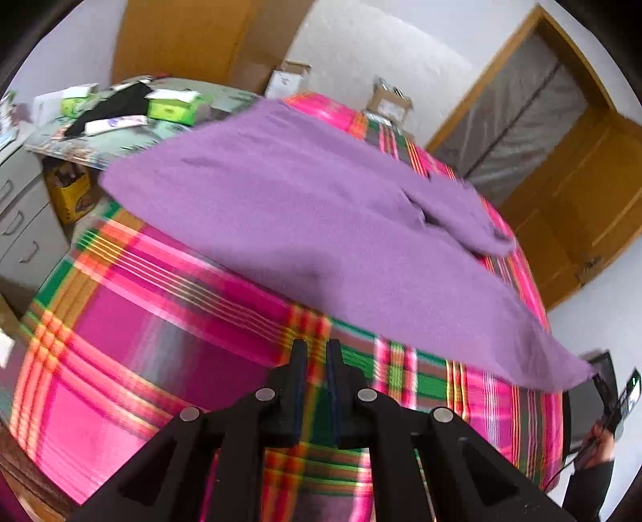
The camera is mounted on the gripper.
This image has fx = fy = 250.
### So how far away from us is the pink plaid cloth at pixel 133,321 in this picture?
~10.5 cm

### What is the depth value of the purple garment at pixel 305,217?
~18.4 cm

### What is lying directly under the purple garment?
A brightly coloured plaid cloth is under the purple garment.

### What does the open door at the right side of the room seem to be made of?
The door seems to be made of wood.

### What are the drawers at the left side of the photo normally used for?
Drawers are normally used for storing things.

